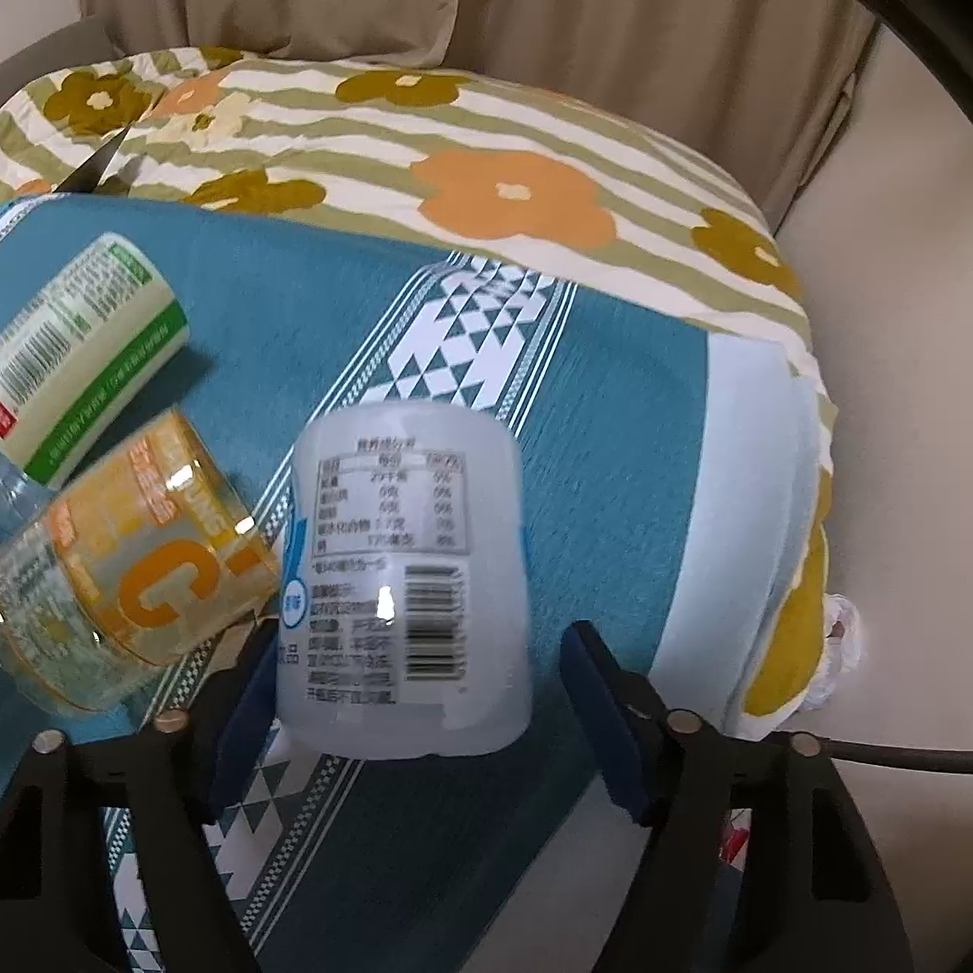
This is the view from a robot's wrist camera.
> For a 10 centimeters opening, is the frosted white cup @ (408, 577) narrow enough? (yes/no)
yes
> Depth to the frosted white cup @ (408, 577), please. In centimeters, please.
around 8.5 centimeters
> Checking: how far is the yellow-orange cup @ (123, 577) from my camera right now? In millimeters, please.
around 85 millimeters
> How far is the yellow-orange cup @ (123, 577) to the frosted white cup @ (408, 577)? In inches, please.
around 2.5 inches
